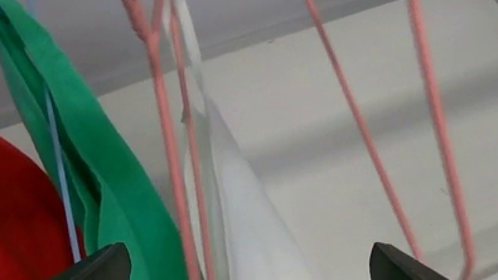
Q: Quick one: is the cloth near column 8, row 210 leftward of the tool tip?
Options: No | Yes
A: Yes
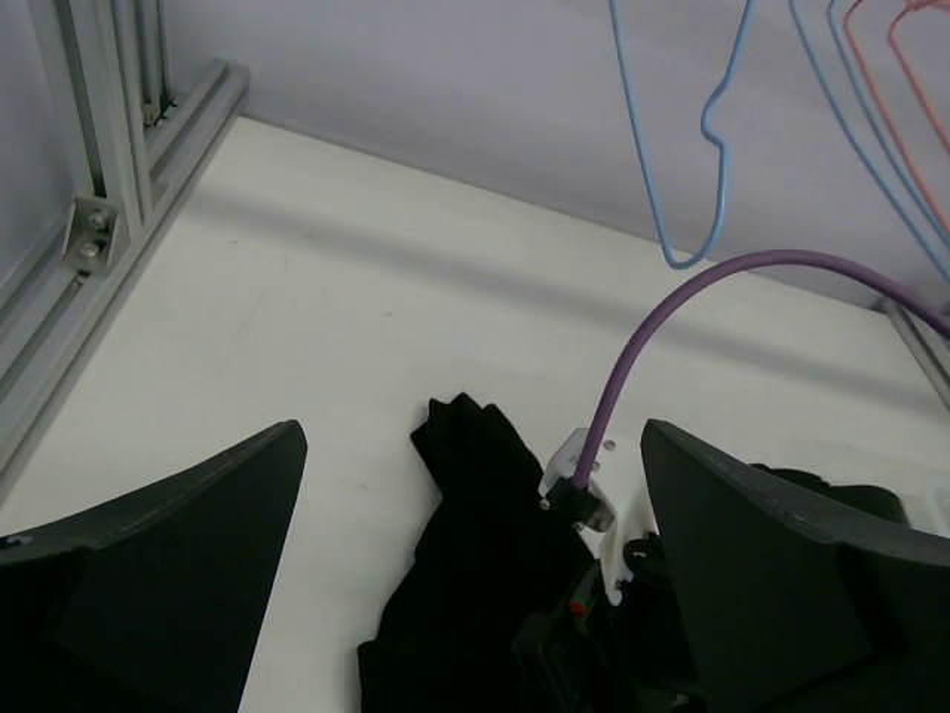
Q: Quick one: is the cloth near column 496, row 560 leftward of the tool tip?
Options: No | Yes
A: No
